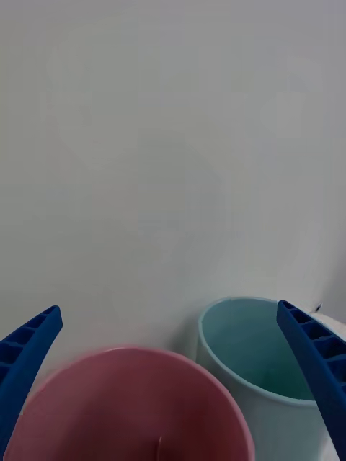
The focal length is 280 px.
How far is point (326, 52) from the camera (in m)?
0.355
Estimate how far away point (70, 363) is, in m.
0.244
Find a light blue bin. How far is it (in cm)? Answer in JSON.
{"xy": [252, 346], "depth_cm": 40.4}
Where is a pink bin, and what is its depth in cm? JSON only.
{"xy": [130, 403], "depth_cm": 27.6}
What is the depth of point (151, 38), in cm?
20.4
